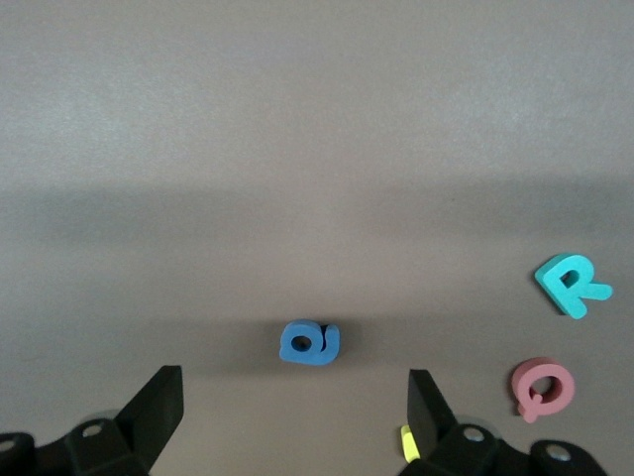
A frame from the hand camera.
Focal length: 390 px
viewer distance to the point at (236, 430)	23.8 cm
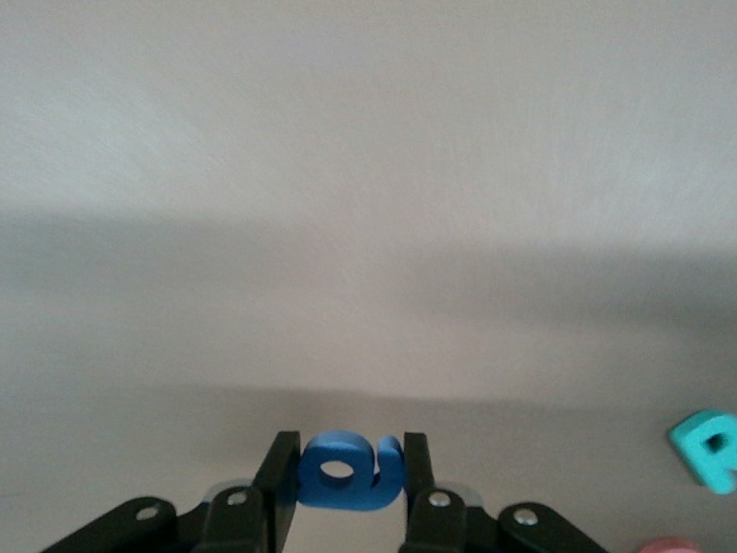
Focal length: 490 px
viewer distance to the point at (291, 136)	19.7 cm
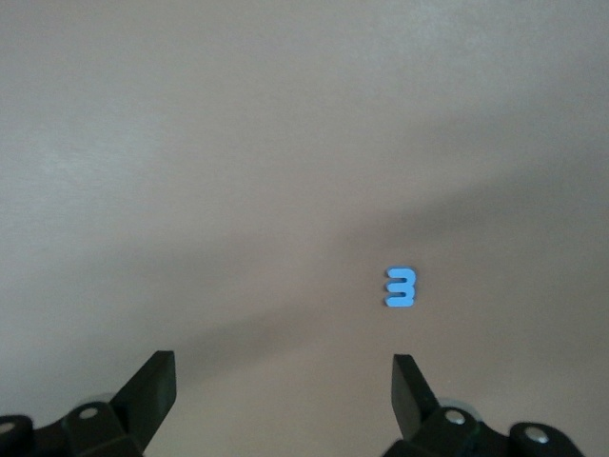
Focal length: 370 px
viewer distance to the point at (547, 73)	29.4 cm
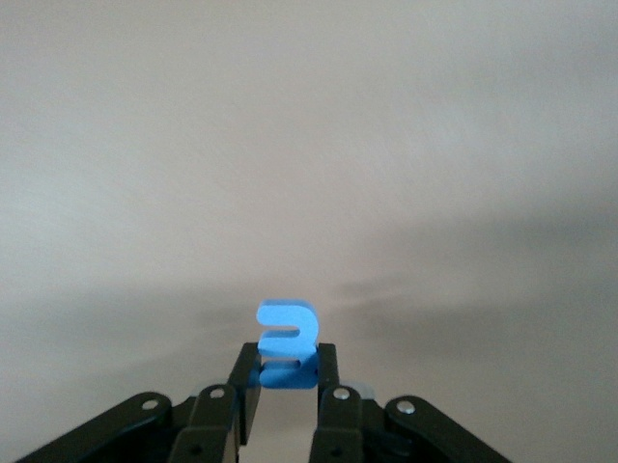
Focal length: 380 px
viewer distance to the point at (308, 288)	22.7 cm
